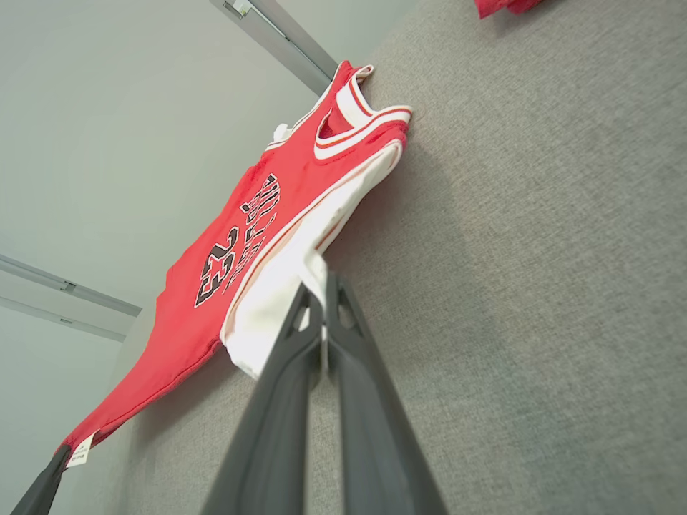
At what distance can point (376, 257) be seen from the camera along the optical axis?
0.678ft

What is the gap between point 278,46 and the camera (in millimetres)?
621

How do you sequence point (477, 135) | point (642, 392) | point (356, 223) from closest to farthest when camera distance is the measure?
point (642, 392) < point (477, 135) < point (356, 223)

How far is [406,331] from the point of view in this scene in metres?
0.175

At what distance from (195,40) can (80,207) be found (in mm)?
531

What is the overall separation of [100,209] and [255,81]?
0.530 metres

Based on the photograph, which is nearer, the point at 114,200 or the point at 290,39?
the point at 290,39

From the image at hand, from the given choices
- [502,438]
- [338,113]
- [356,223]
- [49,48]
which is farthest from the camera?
[49,48]

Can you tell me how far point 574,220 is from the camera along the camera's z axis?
0.465ft

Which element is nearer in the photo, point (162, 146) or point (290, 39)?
point (290, 39)

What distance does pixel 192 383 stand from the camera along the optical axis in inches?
12.22

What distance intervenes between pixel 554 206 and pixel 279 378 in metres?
0.134

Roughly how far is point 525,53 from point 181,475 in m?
0.376

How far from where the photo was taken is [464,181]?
0.183 meters

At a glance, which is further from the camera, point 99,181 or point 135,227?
point 135,227

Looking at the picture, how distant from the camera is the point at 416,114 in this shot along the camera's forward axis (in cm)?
23.2

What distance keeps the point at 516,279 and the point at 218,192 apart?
80.6 cm

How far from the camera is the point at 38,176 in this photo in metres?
0.743

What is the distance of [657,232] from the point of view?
0.404ft

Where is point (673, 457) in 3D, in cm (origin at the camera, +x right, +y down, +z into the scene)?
(9.6, 5.8, 10.4)

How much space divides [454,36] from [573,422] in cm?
23.4

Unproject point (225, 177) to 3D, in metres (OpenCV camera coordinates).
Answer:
(-0.280, -0.190, 0.810)

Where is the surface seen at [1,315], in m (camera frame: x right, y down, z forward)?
(-0.940, 0.161, 0.858)
